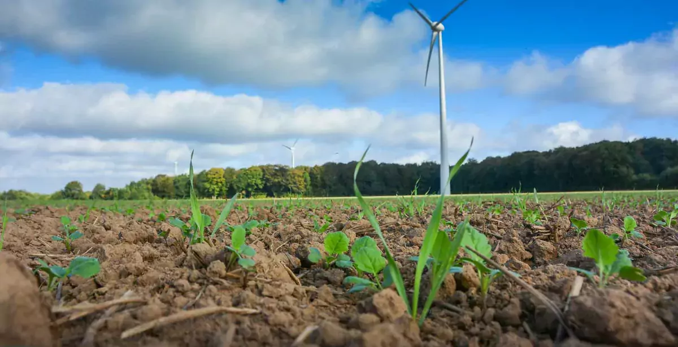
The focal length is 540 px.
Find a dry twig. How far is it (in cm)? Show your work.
Location: (183, 317)
Opposite edges: (120, 334), (258, 310)
Size in pixels = √((258 - 120)² + (334 - 310)²) = 140 px
True size ≈ 7.1 cm
Distance = focal length · true size / size in pixels = 540 · 7.1 / 140 = 27.4 cm
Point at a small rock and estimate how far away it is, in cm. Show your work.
Location: (384, 305)
Opposite edges: (358, 304), (407, 307)
Size in pixels = √((407 - 358)² + (307 - 304)²) = 49 px
True size ≈ 2.5 cm
Distance = focal length · true size / size in pixels = 540 · 2.5 / 49 = 27.6 cm
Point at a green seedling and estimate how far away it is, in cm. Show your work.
Location: (427, 248)
Opposite edges: (368, 146), (422, 323)
Size in pixels = √((422 - 368)² + (323 - 146)²) = 185 px
True size ≈ 10.0 cm
Distance = focal length · true size / size in pixels = 540 · 10.0 / 185 = 29.2 cm
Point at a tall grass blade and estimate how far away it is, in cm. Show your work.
Location: (433, 231)
Opposite edges: (413, 316), (472, 137)
Size in pixels = √((472 - 413)² + (316 - 137)²) = 188 px
True size ≈ 10.2 cm
Distance = focal length · true size / size in pixels = 540 · 10.2 / 188 = 29.3 cm
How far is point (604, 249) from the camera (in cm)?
31.1
